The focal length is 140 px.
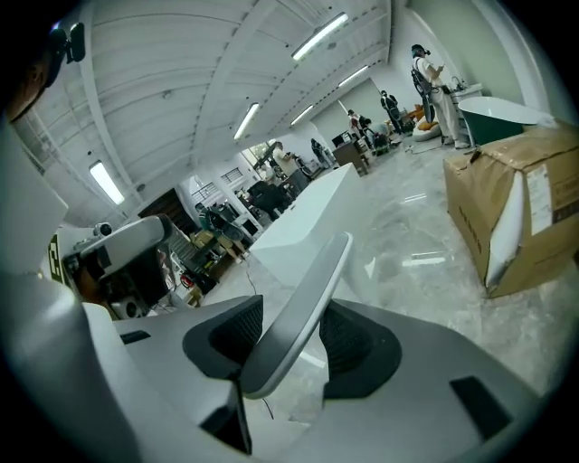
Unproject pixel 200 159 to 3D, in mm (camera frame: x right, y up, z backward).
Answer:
(-2527, 1999, -3168)

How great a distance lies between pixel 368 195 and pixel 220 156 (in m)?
4.150

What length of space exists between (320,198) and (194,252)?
3412 millimetres

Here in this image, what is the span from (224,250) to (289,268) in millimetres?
2778

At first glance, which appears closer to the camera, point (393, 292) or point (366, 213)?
point (393, 292)

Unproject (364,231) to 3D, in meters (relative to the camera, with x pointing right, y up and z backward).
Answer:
(0.735, -0.012, -1.267)

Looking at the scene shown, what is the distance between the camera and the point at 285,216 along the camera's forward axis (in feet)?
4.673

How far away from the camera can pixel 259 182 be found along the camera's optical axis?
1853 millimetres

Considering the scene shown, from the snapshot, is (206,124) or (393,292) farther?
(206,124)

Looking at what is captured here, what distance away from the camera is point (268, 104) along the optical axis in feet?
9.448

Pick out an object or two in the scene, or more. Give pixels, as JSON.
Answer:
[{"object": "pale handle", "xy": [313, 289]}]

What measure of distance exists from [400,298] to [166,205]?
5.054 metres

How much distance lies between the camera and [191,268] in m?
2.927

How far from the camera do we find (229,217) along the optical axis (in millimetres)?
3681

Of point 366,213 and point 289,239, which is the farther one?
point 366,213

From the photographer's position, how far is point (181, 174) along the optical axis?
2.860 meters

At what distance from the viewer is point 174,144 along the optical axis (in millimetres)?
1975

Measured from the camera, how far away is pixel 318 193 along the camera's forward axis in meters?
1.292
